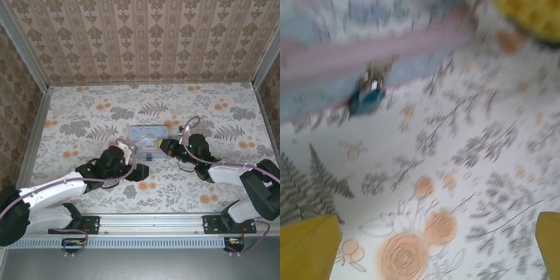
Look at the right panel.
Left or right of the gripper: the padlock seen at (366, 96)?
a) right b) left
b
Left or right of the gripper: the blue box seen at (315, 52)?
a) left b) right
a
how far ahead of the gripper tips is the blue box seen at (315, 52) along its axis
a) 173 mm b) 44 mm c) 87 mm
b
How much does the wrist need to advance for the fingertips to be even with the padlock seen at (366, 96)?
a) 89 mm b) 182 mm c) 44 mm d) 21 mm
a
